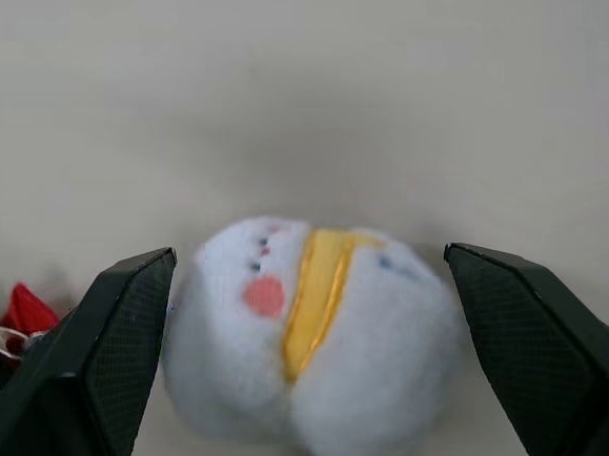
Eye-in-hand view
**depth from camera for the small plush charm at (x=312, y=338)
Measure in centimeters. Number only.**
8

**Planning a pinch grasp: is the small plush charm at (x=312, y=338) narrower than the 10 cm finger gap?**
yep

